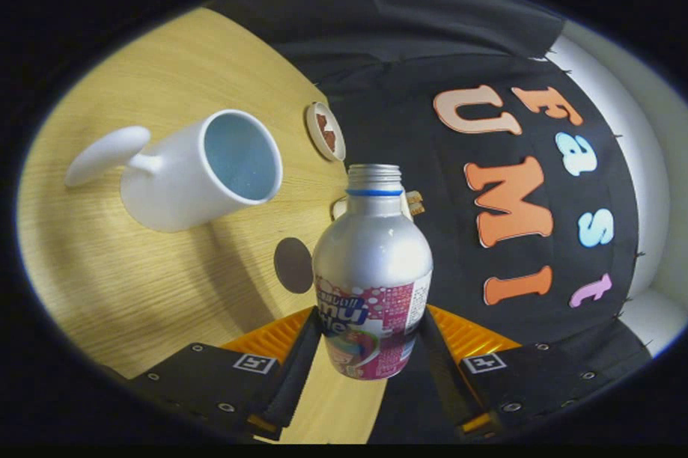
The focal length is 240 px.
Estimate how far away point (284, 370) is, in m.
0.071
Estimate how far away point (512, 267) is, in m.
0.712
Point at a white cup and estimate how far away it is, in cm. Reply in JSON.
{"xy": [206, 173], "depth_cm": 9.9}
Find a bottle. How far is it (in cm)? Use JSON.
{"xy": [373, 265], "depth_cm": 10.6}
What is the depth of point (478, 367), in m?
0.065
